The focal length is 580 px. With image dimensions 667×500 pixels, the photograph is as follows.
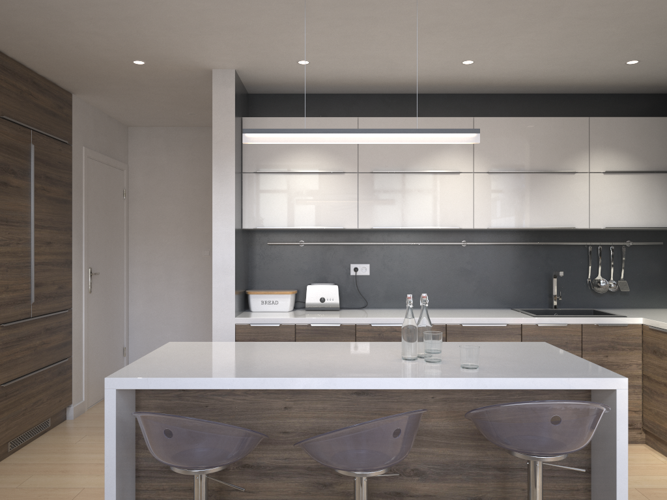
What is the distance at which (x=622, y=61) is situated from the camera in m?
3.68

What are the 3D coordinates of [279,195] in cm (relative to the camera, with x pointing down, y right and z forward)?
(-39, -39, 411)

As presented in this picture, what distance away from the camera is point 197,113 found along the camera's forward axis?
5.08 m

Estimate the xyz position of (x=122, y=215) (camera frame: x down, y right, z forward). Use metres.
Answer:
(-0.32, -2.00, 5.46)

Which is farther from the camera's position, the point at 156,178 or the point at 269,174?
the point at 156,178

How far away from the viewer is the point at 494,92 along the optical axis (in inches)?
173

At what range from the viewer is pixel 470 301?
4426 mm

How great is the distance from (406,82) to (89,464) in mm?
3262

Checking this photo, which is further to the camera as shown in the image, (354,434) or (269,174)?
(269,174)

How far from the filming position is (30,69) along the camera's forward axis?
3823 mm

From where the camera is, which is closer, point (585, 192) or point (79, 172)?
point (585, 192)

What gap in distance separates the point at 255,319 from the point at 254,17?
1.87 m

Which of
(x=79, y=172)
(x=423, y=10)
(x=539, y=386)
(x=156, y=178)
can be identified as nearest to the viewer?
(x=539, y=386)

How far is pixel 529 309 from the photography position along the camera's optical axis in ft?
14.1

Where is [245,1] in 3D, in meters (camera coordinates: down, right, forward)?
(-1.20, -0.43, 2.79)

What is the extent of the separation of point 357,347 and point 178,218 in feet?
11.4

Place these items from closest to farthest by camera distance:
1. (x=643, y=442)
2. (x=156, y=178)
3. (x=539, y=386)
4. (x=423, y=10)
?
(x=539, y=386) → (x=423, y=10) → (x=643, y=442) → (x=156, y=178)

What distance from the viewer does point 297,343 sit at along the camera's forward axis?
2.78 m

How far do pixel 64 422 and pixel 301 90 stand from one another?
121 inches

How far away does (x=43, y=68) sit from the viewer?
3822 mm

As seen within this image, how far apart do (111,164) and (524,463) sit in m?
4.33

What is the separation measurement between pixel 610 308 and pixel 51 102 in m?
4.40

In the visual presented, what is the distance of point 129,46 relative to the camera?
341cm
